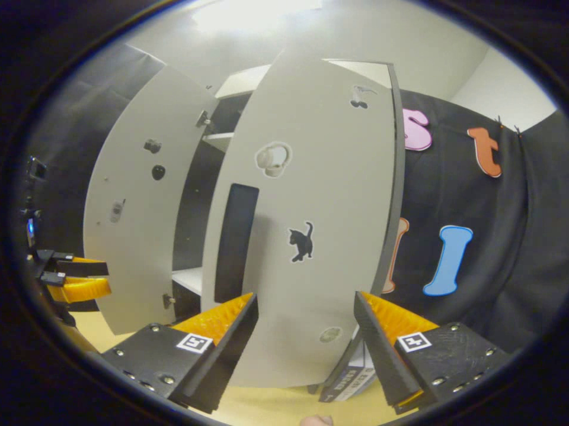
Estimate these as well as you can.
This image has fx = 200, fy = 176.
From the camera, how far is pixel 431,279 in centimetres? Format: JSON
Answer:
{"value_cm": 49.8}
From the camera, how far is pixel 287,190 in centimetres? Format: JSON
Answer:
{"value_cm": 23.7}
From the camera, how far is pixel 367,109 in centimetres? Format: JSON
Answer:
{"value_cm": 26.2}
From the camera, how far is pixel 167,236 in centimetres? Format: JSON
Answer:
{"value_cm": 43.6}
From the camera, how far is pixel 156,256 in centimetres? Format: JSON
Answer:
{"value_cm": 40.1}
